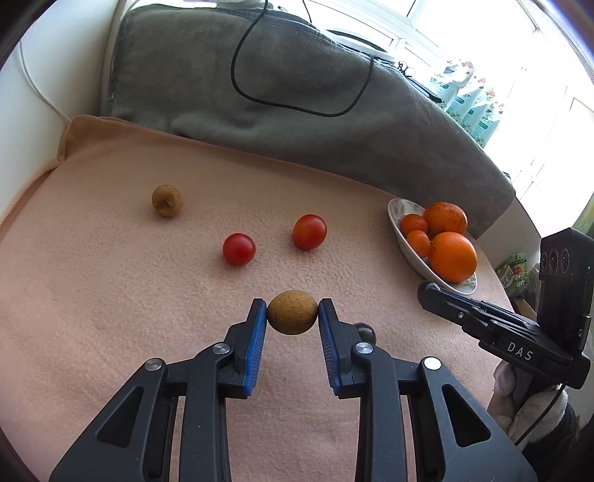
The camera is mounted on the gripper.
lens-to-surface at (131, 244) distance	0.146 m.
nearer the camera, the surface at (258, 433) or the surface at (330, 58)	The surface at (258, 433).
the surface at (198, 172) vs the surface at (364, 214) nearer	The surface at (198, 172).
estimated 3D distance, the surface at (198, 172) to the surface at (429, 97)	0.374 m.
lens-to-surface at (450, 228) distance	0.262 m.
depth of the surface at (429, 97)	0.269 m.
